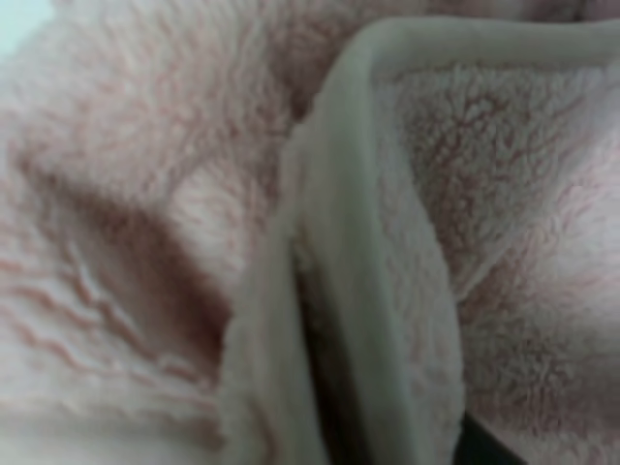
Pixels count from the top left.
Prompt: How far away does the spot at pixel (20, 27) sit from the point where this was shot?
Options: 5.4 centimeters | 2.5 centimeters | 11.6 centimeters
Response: 11.6 centimeters

